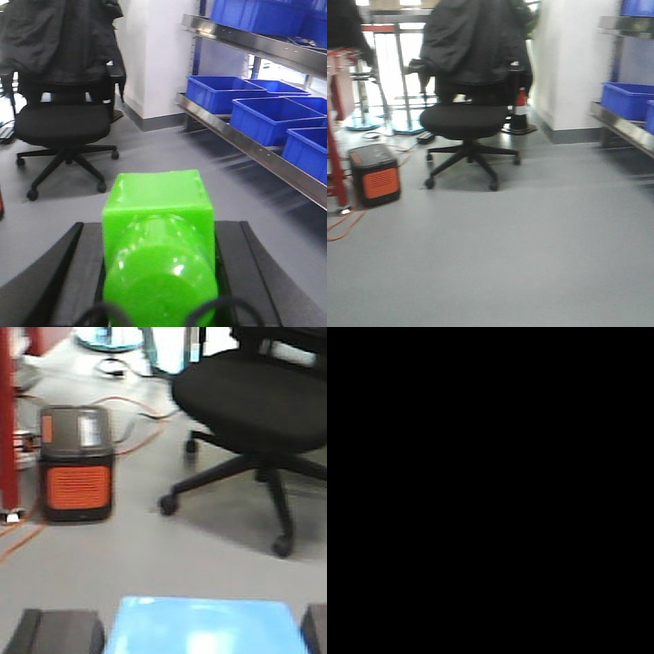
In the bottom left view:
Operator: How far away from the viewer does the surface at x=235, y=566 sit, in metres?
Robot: 1.878
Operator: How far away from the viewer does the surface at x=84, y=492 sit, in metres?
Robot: 1.940
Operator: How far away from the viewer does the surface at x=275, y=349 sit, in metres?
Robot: 2.203
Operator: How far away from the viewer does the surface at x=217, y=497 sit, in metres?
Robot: 2.153
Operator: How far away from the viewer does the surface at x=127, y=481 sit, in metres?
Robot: 2.193
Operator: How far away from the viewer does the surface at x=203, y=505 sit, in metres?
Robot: 2.106
